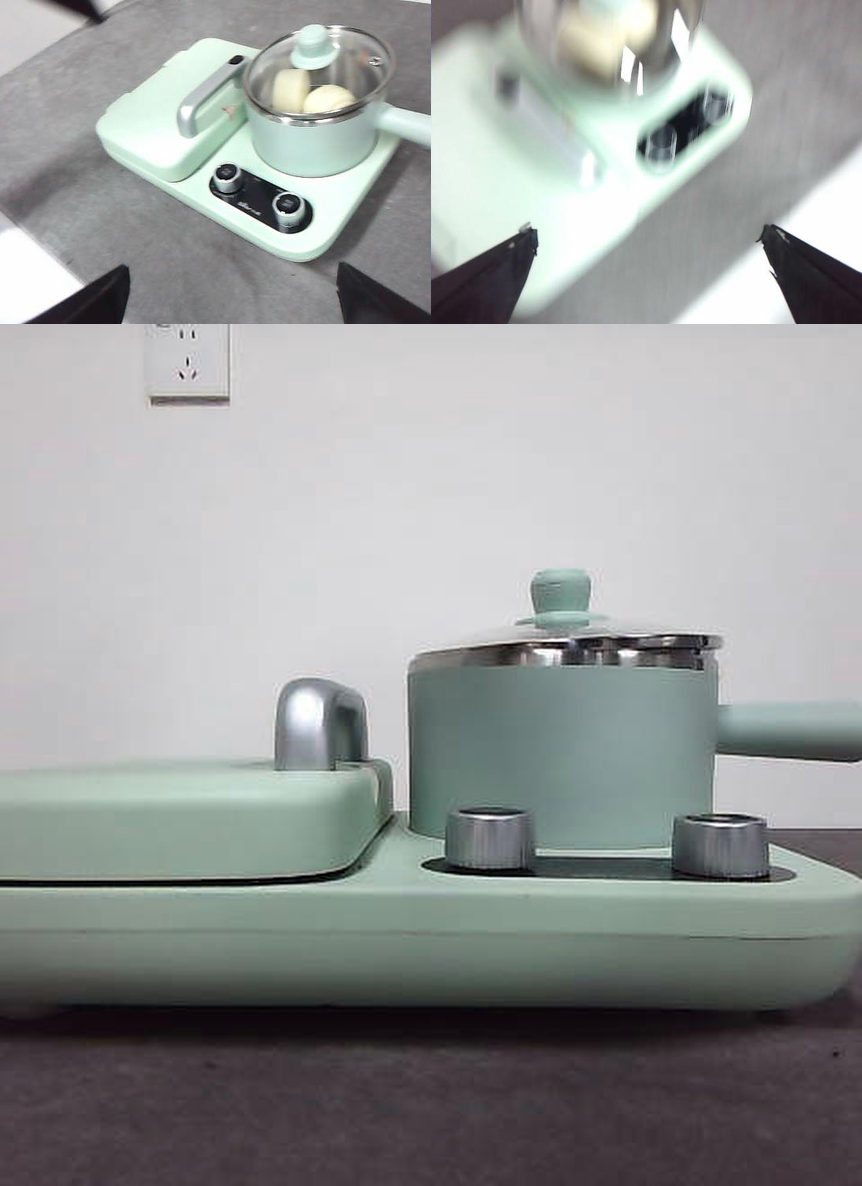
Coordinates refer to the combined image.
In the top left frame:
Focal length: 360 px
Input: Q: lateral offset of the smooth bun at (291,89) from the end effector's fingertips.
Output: About 0.067 meters to the right.
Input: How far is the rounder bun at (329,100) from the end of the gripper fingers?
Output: The gap is 0.315 meters.
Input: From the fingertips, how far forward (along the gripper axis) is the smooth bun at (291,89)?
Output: 0.325 meters in the pointing direction.
